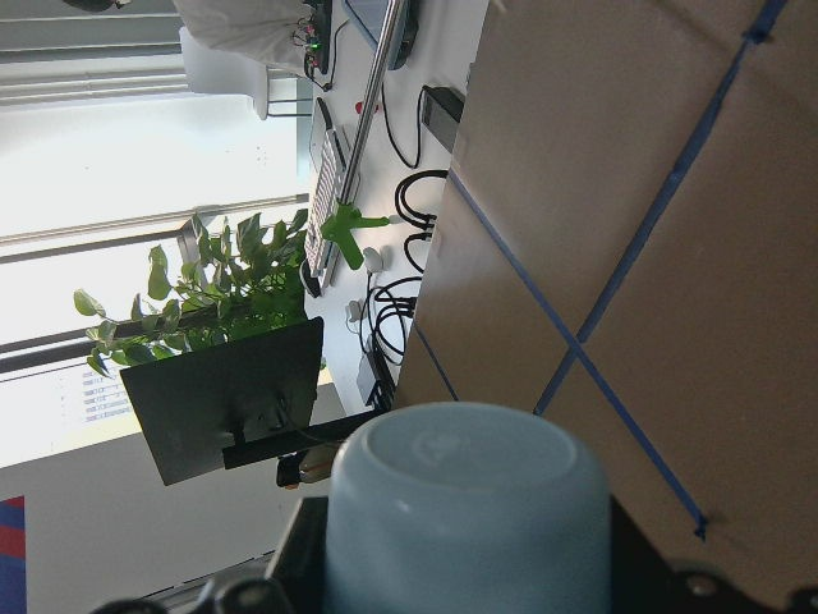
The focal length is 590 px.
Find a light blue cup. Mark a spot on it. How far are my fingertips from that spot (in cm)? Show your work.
Where the fingertips would meet: pixel (455, 521), depth ≈ 16.0 cm
Light blue cup: pixel (469, 505), depth ≈ 11.0 cm
Ahead = object depth - fingertip depth = 11.0 - 16.0 = -5.0 cm
Right of the fingertips ≈ -0.1 cm
Down from the fingertips ≈ -2.1 cm
Distance = √(ahead² + right² + down²) = √((-5.0)² + (-0.1)² + (-2.1)²) = 5.4 cm
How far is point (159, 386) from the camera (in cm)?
92.2
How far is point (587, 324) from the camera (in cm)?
46.6
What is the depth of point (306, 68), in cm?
118.5
